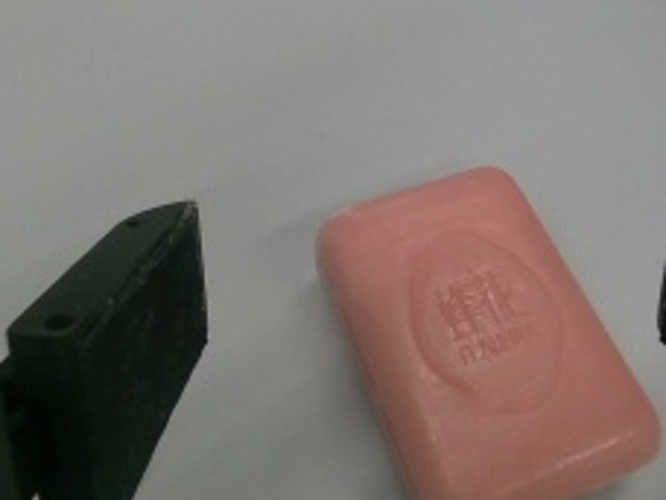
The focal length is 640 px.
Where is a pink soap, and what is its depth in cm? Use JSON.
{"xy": [515, 413], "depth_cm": 12.6}
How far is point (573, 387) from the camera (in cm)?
13.0
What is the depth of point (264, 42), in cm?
21.6
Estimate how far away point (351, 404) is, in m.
0.154
